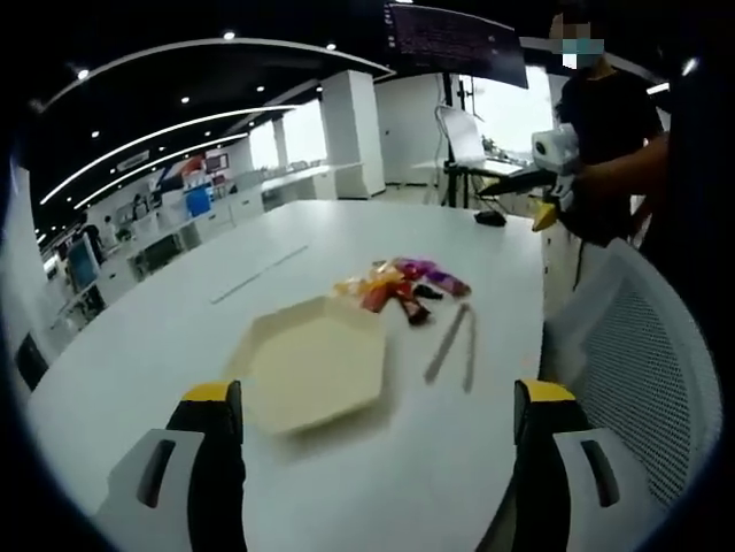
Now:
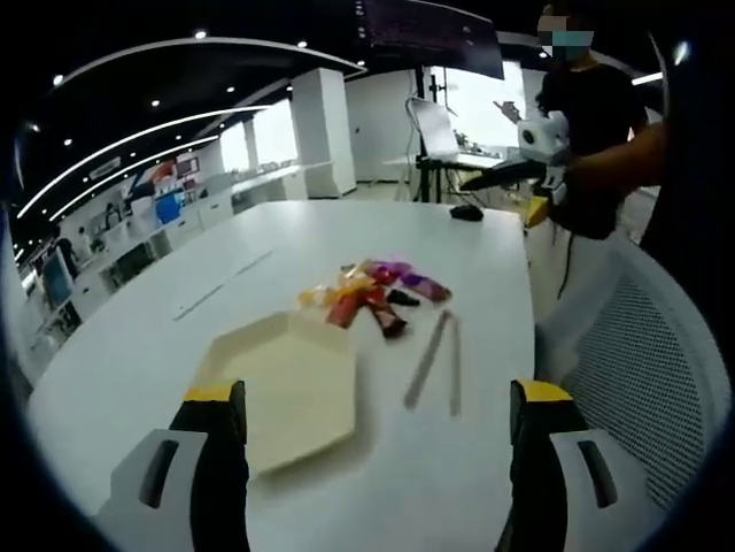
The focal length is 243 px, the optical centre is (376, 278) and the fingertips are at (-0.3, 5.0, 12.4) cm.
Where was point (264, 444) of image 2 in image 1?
[294, 408]
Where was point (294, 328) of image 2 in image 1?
[330, 312]
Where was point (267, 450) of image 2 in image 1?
[296, 413]
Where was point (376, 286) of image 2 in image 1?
[404, 281]
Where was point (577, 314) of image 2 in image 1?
[582, 314]
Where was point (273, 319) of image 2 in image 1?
[314, 302]
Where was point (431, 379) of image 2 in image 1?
[449, 361]
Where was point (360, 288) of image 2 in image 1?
[390, 281]
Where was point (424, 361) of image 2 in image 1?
[443, 345]
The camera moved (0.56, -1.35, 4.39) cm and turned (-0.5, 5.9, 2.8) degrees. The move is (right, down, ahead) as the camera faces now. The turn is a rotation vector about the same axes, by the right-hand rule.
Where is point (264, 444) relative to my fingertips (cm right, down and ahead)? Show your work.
Match in image 1: (294, 408)
Lens distortion: too large to triangulate
Depth by eye ≈ 17.3 cm
Right of the camera ≈ -10.6 cm
Down from the camera ≈ 15.7 cm
Offset = (right, down, depth) − fingertips = (-10.6, 15.7, 17.3) − (-0.3, 5.0, 12.4) = (-10.3, 10.7, 4.9) cm
Would closing now pinch that exact spot? no
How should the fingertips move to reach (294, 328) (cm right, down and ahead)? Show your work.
Match in image 1: (330, 312)
Lens distortion: too large to triangulate
Depth by eye ≈ 30.3 cm
Right of the camera ≈ -10.8 cm
Down from the camera ≈ 6.5 cm
Offset = (right, down, depth) − fingertips = (-10.8, 6.5, 30.3) − (-0.3, 5.0, 12.4) = (-10.5, 1.5, 17.9) cm
Would closing now pinch that exact spot? no
